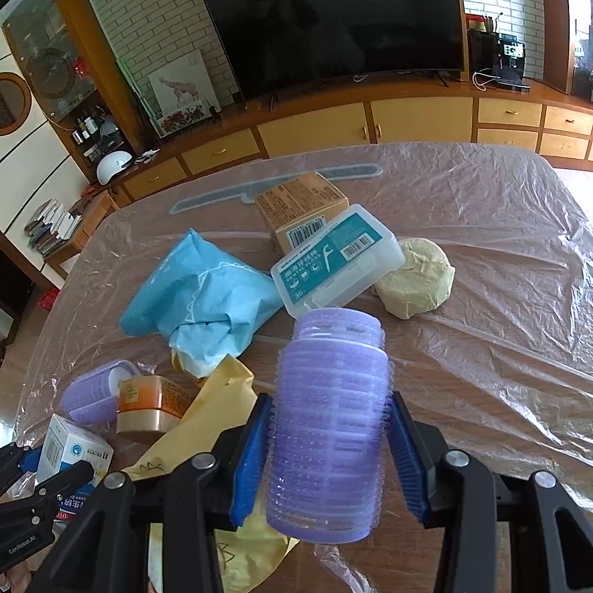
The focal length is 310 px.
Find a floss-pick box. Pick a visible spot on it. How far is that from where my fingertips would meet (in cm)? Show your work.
Where the fingertips would meet: pixel (333, 415), depth ≈ 12.9 cm
Floss-pick box: pixel (336, 258), depth ≈ 18.6 cm
Ahead = object depth − fingertip depth = 18.6 − 12.9 = 5.7 cm
Right of the fingertips ≈ 0.2 cm
Down from the fingertips ≈ -8.1 cm
Straight-line distance = √(ahead² + right² + down²) = √(5.7² + 0.2² + (-8.1)²) = 9.9 cm
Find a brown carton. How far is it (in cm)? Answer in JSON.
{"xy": [301, 198], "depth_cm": 21.1}
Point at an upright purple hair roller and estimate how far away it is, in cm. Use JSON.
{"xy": [333, 383], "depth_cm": 9.8}
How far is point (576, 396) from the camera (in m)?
0.146
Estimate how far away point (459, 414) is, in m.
0.161
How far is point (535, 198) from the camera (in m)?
0.234
